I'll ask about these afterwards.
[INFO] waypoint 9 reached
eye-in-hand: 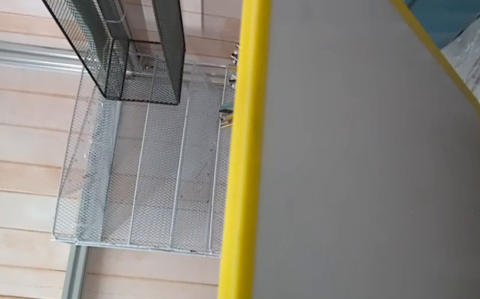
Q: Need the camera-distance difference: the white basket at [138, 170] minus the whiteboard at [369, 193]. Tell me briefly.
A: 57.3 centimeters farther.
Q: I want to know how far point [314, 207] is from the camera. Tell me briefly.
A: About 10.0 centimeters from the camera.
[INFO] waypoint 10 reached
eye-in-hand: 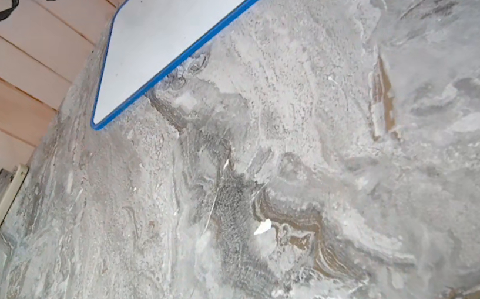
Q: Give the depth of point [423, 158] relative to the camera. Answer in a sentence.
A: It's roughly 18.0 centimeters from the lens.
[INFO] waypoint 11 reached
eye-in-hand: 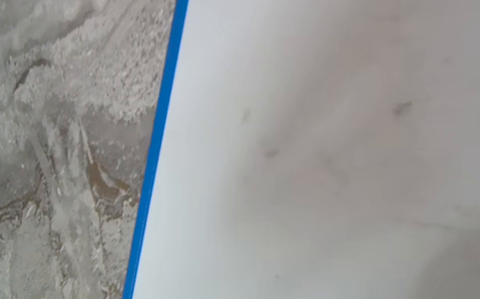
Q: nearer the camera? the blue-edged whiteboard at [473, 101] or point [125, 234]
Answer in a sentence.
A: The closer one is the blue-edged whiteboard at [473, 101].
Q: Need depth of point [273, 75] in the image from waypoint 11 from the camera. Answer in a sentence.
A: The depth is 13.8 centimeters.
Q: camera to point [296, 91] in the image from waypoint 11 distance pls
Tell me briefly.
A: Looks like 13.3 centimeters.
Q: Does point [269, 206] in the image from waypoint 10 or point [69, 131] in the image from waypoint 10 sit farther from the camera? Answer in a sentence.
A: Point [69, 131] in the image from waypoint 10 lies farther out.
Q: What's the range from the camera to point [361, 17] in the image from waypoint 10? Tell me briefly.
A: Depth: 24.7 centimeters.
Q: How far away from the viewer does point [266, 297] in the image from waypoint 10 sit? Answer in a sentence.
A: It's roughly 20.6 centimeters from the lens.
